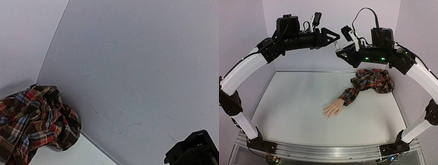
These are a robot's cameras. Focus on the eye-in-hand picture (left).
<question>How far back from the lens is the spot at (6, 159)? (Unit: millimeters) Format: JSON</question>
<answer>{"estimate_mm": 528}</answer>
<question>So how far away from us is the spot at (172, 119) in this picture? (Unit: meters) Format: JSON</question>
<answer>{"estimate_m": 0.654}</answer>
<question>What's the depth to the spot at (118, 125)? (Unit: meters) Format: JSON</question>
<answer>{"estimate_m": 0.761}</answer>
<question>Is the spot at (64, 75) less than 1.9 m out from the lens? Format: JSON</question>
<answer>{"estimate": true}</answer>
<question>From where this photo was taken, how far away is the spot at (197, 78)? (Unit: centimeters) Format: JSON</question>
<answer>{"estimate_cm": 58.5}</answer>
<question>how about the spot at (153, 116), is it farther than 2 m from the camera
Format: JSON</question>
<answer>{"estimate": false}</answer>
